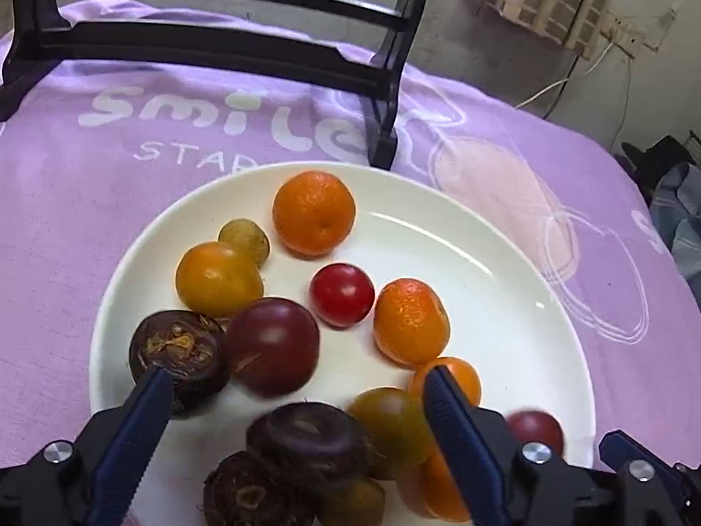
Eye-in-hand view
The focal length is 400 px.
Work out how far the orange at x=315, y=209 is from the camera's viewpoint.
~20.6 centimetres
What does the orange at x=315, y=209 measure across?
~4.5 centimetres
